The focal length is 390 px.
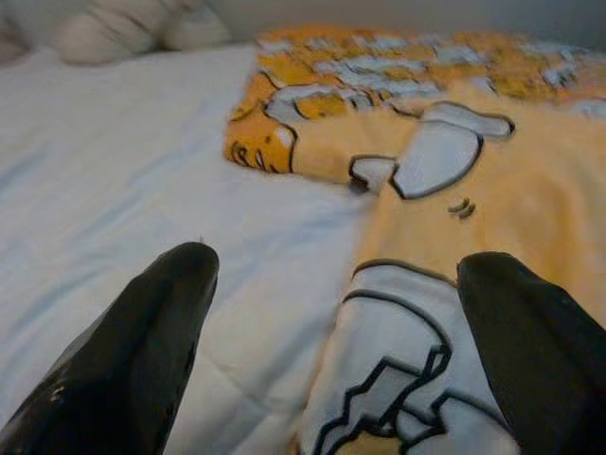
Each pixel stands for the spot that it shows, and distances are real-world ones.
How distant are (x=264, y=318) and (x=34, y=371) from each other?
16.1cm

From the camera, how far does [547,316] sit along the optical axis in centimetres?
6.9

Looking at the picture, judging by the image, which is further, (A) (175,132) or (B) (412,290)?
(A) (175,132)

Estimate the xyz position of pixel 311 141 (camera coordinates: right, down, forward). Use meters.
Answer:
(0.006, -0.099, 0.446)

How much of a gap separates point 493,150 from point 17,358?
419mm

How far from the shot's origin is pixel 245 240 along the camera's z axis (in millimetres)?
349

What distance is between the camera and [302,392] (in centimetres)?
26.2

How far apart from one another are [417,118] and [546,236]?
0.21 m

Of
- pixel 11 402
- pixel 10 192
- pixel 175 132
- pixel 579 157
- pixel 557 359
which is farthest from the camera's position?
pixel 175 132

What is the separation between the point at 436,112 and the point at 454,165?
0.10 metres

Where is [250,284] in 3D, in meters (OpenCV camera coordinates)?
(-0.045, 0.046, 0.309)

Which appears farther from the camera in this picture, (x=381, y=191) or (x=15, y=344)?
(x=381, y=191)

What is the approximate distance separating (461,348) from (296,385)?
0.378 feet

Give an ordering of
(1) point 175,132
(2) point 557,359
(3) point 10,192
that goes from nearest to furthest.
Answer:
1. (2) point 557,359
2. (3) point 10,192
3. (1) point 175,132

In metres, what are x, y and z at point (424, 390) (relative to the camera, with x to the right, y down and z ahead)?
(0.078, 0.109, 0.256)

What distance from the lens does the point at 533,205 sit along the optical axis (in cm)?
30.3

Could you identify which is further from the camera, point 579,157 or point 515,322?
point 579,157

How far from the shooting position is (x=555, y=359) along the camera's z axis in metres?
0.07

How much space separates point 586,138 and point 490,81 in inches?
17.95

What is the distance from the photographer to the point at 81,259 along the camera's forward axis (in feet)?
1.11

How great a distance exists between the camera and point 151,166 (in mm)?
485

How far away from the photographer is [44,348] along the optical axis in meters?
0.27

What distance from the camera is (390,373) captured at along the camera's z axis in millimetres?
258
